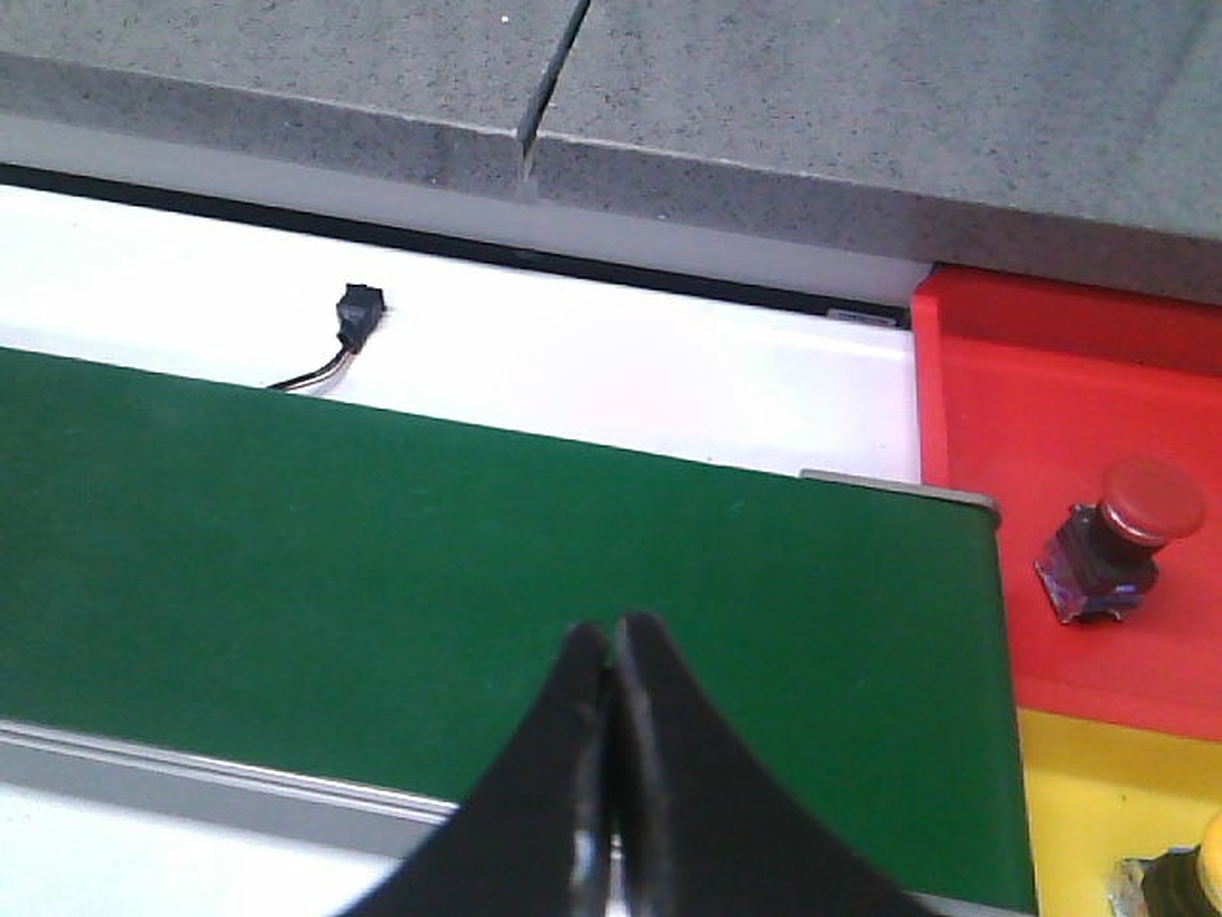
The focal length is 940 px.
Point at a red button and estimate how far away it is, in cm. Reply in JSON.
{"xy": [1156, 505], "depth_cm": 36.6}
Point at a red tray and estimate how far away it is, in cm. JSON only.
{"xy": [1051, 381], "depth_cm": 51.3}
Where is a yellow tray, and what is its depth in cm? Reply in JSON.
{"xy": [1114, 791], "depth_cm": 36.8}
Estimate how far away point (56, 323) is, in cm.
50.1
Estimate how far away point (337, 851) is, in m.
0.345
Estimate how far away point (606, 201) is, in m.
0.494
